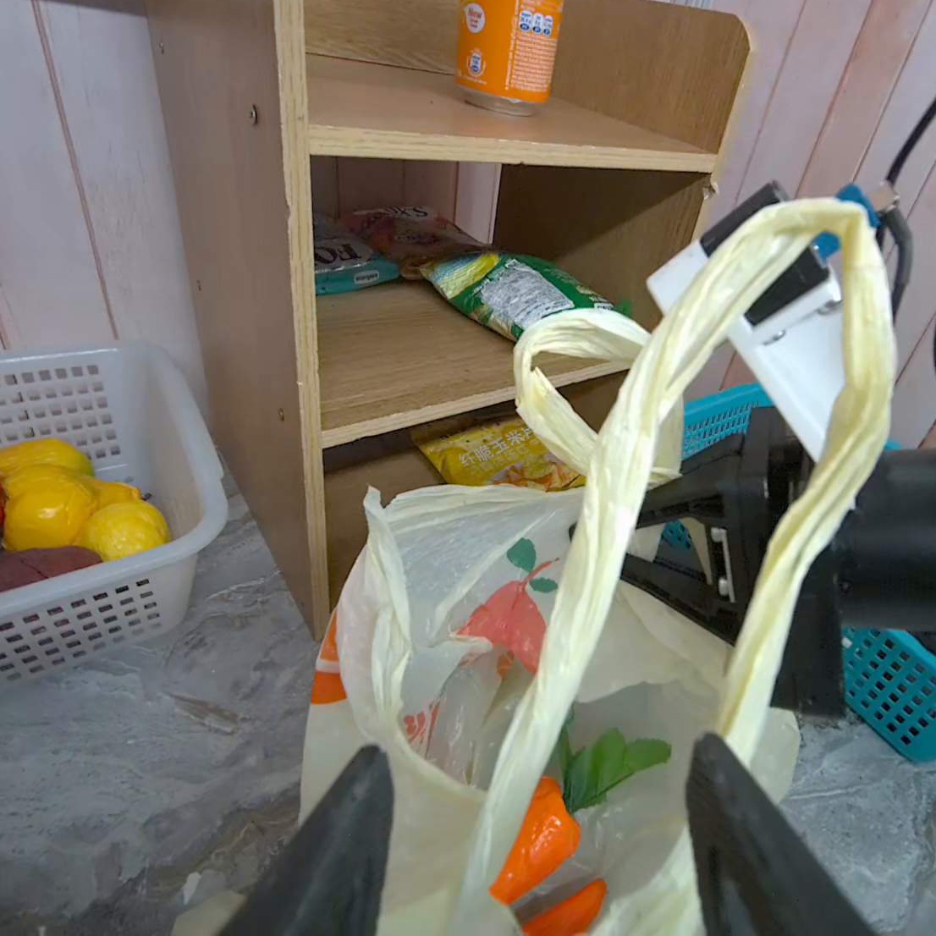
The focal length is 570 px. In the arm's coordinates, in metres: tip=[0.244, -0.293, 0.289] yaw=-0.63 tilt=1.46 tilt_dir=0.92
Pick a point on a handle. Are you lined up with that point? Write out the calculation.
Handle: pixel (586, 535)
Spot straight below the gripper: below the picture
Gap right in the picture ~ 0.009 m
Gap up in the picture ~ 0.039 m
Picture right, in the arm's axes = (cos(yaw), sin(yaw)) = (cos(-0.63), sin(-0.63)) = (0.808, -0.589)
Picture up, in the arm's axes = (-sin(yaw), cos(yaw)) = (0.589, 0.808)
Move = gap right * picture right + gap up * picture up = 0.009 * (0.808, -0.589) + 0.039 * (0.589, 0.808) = (0.030, 0.026) m
Goal = tip + move = (0.244, -0.293) + (0.030, 0.026) = (0.274, -0.267) m
Distance to move = sqrt(0.030**2 + 0.026**2) = 0.040 m
Lined up (within 0.02 m)? 0.040 >= 0.02, so no
